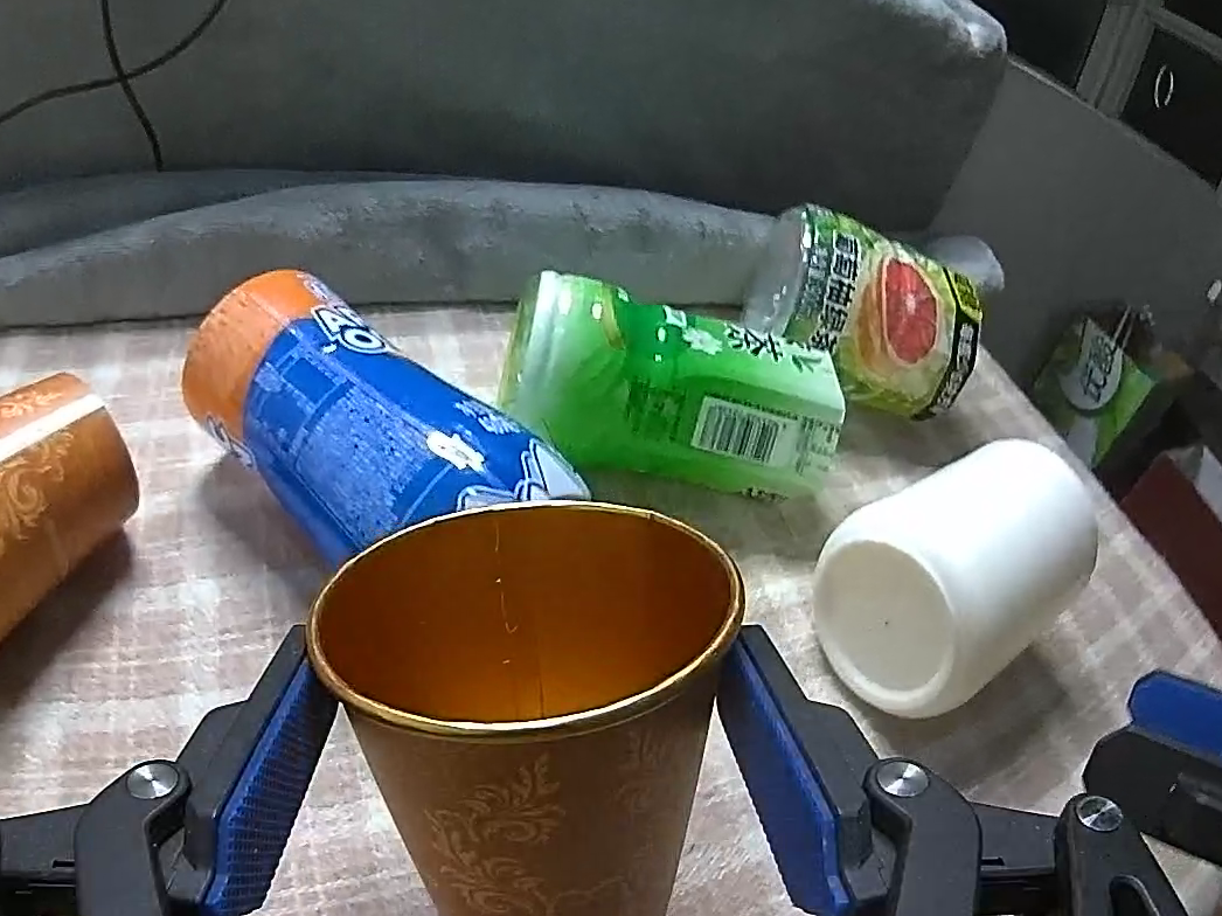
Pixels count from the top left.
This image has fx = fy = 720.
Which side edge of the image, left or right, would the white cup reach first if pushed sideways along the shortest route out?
Right.
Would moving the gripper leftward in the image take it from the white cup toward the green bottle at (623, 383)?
Yes.
